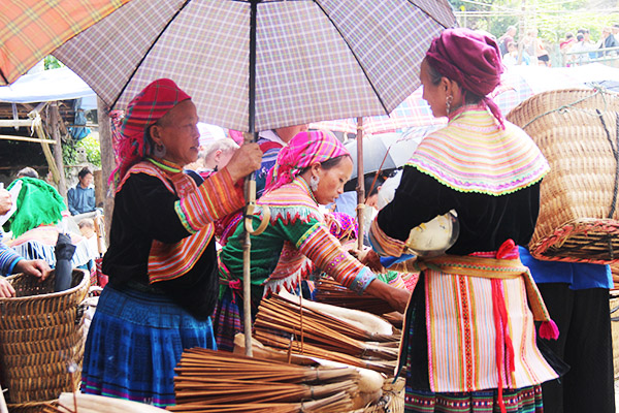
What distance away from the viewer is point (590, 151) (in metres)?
3.13

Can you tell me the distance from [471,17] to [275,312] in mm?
36229

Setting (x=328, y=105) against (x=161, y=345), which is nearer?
(x=161, y=345)

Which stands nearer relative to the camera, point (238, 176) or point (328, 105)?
point (238, 176)

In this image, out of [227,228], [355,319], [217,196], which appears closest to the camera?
[217,196]

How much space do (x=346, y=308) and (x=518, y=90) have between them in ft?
19.0

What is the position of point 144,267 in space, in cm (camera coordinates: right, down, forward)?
(-63, 23, 245)

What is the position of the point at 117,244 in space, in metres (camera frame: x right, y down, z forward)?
(-0.74, 0.15, 2.47)

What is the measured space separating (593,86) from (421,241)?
1.77 m

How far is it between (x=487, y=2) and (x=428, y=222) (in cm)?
3588

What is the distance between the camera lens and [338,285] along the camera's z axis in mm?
3314

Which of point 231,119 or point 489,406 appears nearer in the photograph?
point 489,406

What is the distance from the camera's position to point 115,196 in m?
2.45

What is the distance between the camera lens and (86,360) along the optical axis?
2.60m

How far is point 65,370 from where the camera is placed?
3.55 meters

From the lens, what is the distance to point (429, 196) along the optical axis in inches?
85.3

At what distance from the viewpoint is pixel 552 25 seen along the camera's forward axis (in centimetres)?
3484

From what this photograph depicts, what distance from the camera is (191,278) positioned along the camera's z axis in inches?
98.0

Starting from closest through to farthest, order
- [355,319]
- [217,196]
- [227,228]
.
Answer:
1. [217,196]
2. [355,319]
3. [227,228]

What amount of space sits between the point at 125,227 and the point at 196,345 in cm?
56

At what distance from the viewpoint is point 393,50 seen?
307 centimetres

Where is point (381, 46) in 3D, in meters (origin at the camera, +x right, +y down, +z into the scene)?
(0.34, -0.76, 3.05)

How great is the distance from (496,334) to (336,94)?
4.63ft
